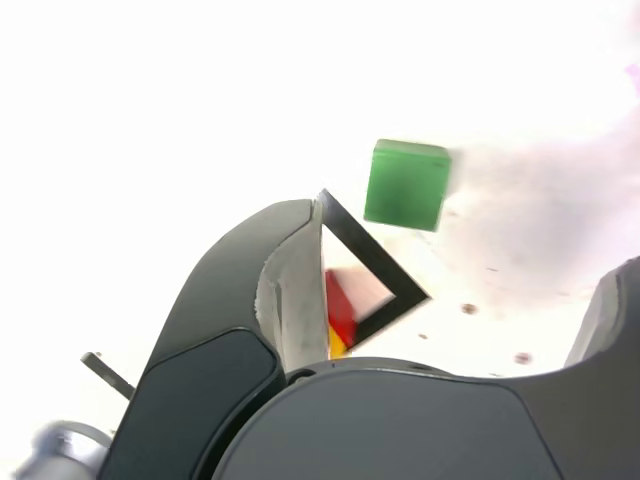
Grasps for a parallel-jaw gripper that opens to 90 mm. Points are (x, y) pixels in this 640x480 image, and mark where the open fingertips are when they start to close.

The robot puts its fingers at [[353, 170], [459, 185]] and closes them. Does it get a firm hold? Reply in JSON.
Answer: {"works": true}

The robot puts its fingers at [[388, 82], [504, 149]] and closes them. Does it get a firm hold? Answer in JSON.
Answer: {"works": false, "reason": "slips"}

